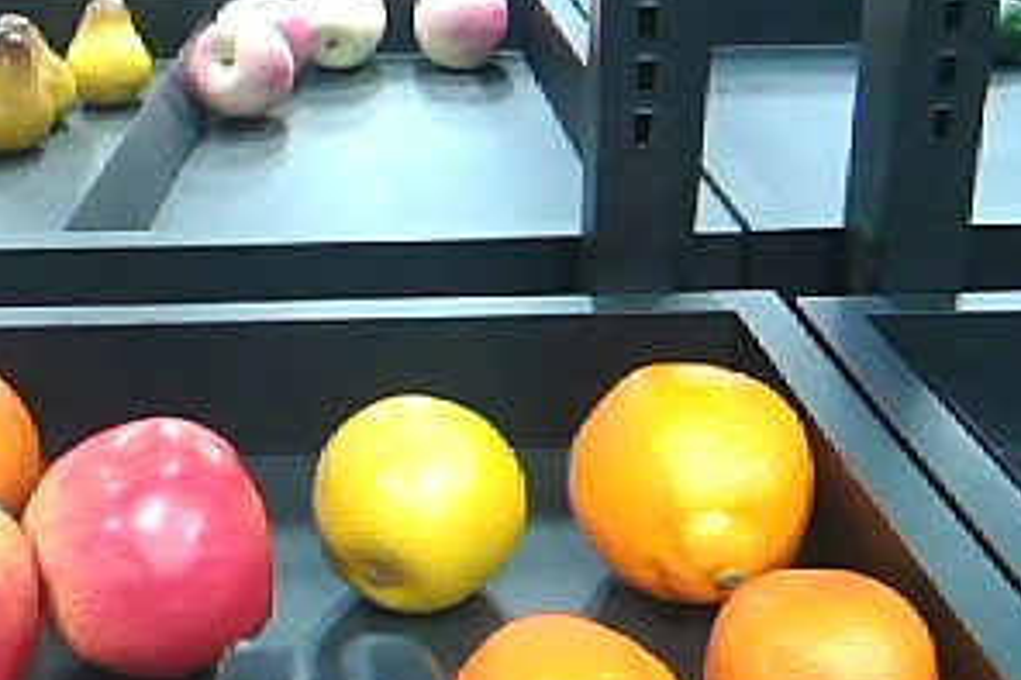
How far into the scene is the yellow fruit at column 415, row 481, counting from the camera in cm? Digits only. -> 64.2
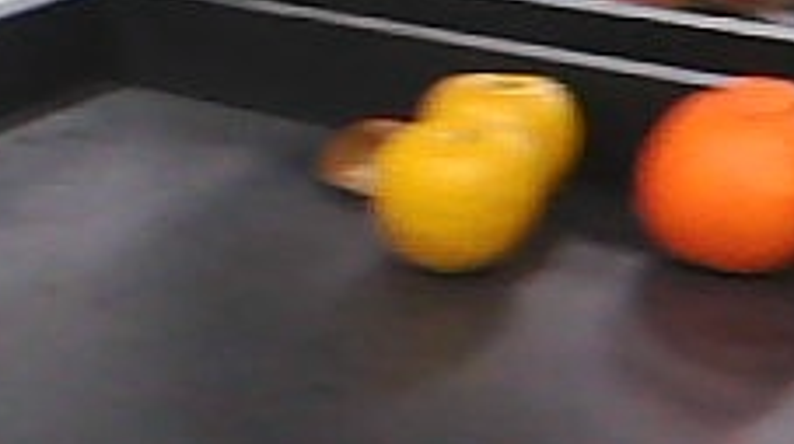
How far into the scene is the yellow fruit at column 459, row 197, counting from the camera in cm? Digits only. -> 86.1
